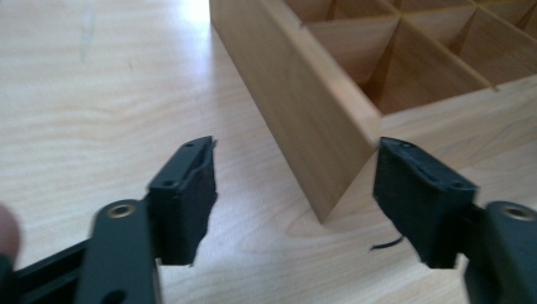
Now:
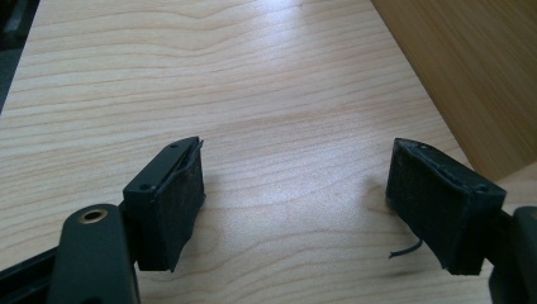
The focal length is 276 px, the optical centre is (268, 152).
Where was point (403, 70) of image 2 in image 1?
[270, 145]
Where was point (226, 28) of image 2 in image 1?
[137, 120]
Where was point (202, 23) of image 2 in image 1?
[117, 117]
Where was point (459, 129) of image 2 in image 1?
[303, 186]
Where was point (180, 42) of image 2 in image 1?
[98, 134]
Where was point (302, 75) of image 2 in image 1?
hidden
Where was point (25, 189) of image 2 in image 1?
out of view
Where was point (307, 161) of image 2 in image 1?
hidden
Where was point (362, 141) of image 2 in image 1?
[240, 201]
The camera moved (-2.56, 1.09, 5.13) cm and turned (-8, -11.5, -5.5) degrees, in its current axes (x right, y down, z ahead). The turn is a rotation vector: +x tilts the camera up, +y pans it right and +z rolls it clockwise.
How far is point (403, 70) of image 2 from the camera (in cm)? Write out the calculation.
In image 1: (270, 145)
Lens distortion: small
Corrected for the turn = (270, 145) rotated by (8, 11.5, 5.5) degrees = (329, 108)
Shift in x = 329 - 403 = -74 px
Pixels from centre = 329 - 268 = 61 px
Depth = (focal length * move right - pixels from centre * move ahead) / shift = (276 * (-2.56) - 61 * 5.13) / (-74) = (-706.56 - 312.93) / (-74) = -1019.49 / (-74) = 13.8 cm
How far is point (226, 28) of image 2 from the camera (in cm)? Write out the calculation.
In image 1: (137, 120)
Lens distortion: small
Corrected for the turn = (137, 120) rotated by (8, 11.5, 5.5) degrees = (202, 74)
Shift in y = 74 - 28 = 46 px
Pixels from centre = 74 - 152 = -78 px
Depth = (focal length * move down - pixels from centre * move ahead) / shift = (276 * 1.09 - (-78) * 5.13) / 46 = (300.84 - (-400.14)) / 46 = 700.98 / 46 = 15.2 cm
